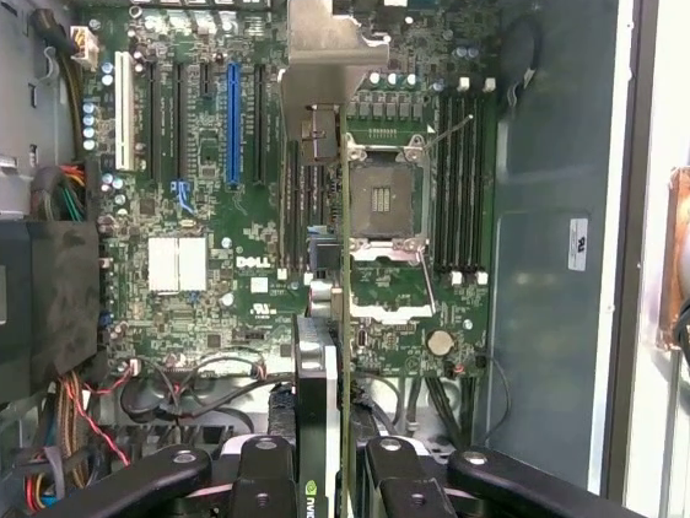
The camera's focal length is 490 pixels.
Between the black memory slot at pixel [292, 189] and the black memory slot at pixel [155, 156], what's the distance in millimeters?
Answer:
108
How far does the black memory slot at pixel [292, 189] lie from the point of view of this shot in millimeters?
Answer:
375
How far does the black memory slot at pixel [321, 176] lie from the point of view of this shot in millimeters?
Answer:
376
